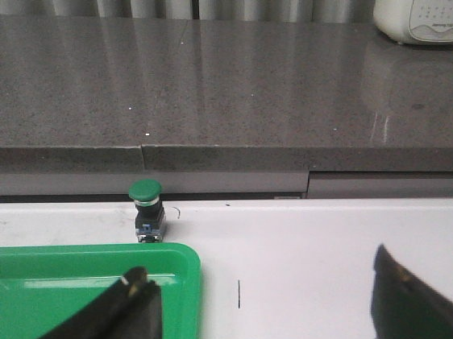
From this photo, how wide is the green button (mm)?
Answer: Approx. 36 mm.
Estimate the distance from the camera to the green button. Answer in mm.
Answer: Approx. 473 mm.
